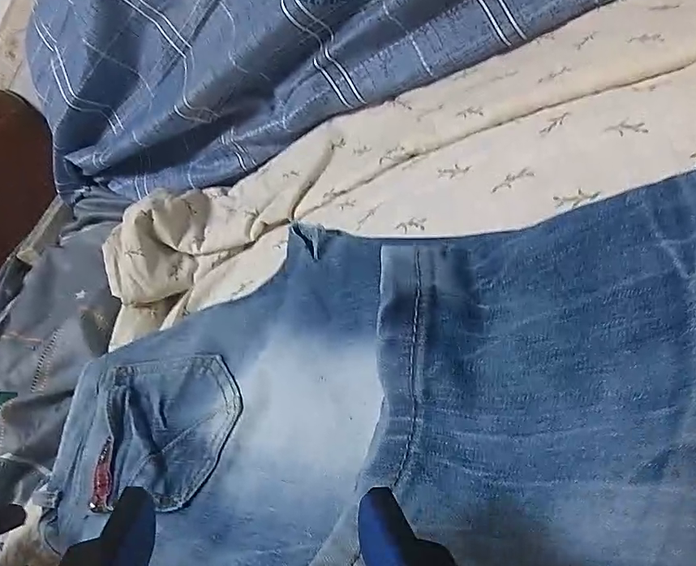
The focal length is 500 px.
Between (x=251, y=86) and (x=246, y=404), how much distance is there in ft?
1.113

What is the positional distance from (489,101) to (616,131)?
11.7 centimetres

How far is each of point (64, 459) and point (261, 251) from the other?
24.6 centimetres

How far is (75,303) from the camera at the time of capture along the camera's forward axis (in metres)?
0.519

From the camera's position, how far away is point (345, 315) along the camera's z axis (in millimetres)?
252

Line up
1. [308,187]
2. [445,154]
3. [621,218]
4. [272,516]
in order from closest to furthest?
[621,218] < [272,516] < [445,154] < [308,187]

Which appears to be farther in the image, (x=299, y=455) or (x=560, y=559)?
(x=299, y=455)

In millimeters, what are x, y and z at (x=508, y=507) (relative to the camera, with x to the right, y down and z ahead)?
(53, 66, 138)

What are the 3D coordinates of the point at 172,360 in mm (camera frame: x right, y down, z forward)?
(-116, 51, 313)

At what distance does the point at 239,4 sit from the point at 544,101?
1.085 feet

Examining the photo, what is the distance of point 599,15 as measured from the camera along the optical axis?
297mm

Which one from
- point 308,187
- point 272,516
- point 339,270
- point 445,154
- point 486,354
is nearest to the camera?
point 486,354

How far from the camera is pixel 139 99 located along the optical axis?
56.0 cm

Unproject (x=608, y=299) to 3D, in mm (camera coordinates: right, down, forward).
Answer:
(86, 2, 149)

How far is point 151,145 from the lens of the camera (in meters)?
0.531

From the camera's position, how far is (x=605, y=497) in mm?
116

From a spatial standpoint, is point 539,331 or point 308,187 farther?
point 308,187

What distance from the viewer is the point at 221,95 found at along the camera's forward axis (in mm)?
473

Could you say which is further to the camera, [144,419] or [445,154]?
[445,154]

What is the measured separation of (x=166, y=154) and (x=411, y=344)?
0.470m

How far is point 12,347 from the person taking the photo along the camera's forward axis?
0.467m

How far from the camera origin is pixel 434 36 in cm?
38.2

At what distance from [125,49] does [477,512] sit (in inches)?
24.02
